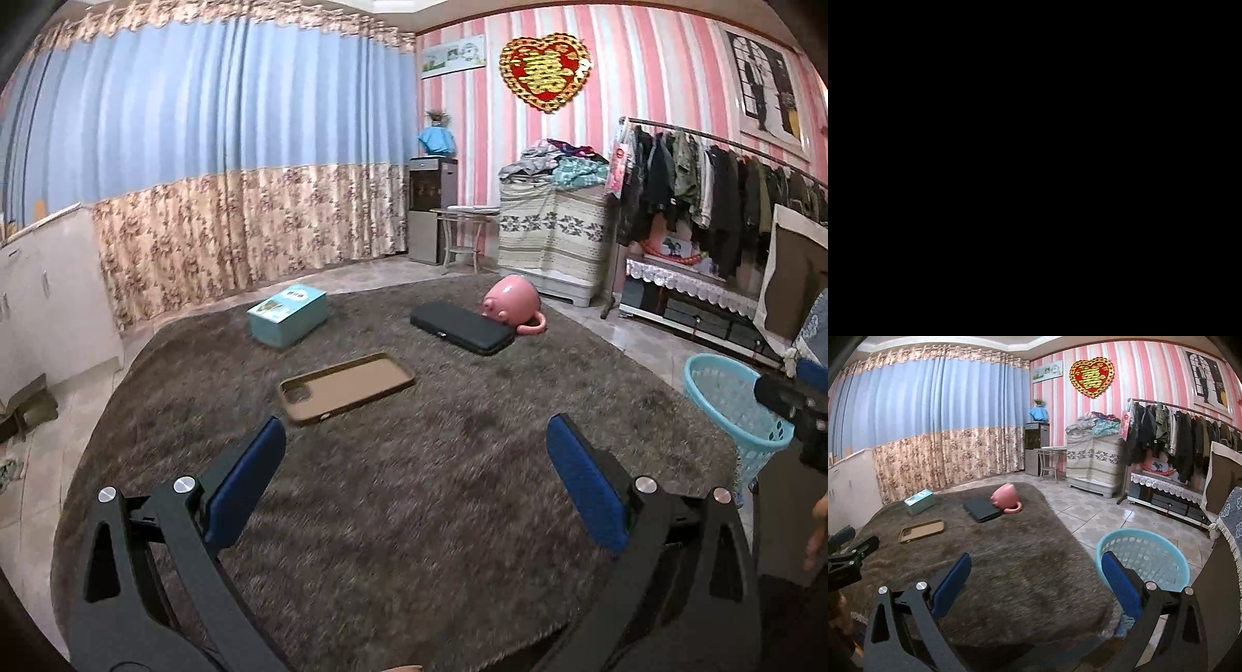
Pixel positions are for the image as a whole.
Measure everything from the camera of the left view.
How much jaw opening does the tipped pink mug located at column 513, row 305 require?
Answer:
~102 mm.
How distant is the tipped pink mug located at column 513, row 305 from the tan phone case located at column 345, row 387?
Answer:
~270 mm.
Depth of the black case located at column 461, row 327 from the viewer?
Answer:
~464 mm.
